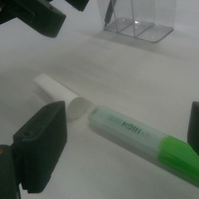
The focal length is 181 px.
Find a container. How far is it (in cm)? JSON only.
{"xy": [138, 16], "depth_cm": 27.9}
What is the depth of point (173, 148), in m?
0.148
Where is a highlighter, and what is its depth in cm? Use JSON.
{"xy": [146, 140], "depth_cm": 15.8}
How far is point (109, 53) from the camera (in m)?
0.295
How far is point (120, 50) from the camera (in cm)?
29.8
